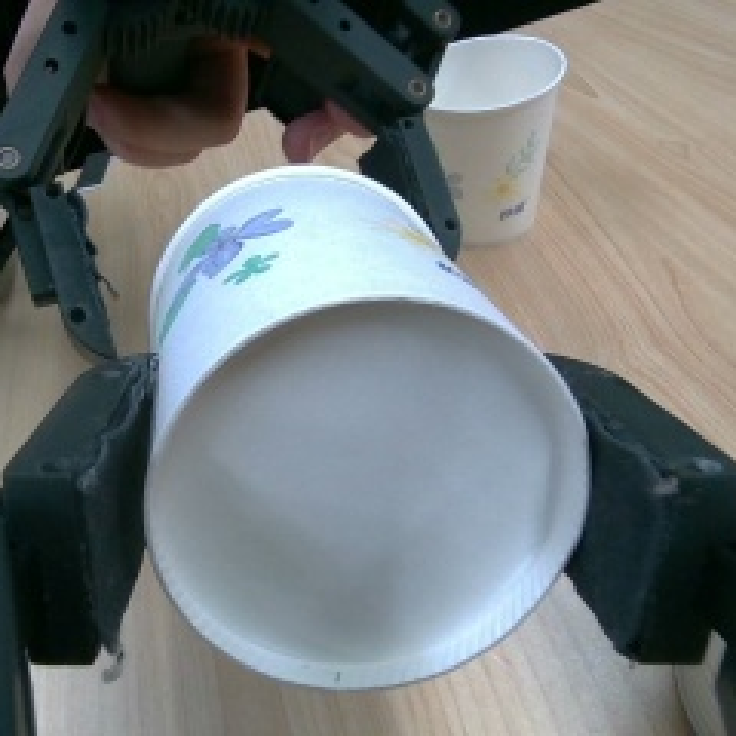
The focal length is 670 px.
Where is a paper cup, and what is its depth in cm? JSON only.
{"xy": [366, 495], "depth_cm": 8.0}
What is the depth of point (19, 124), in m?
0.140
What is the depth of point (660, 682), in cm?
19.2
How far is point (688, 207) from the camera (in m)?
0.328
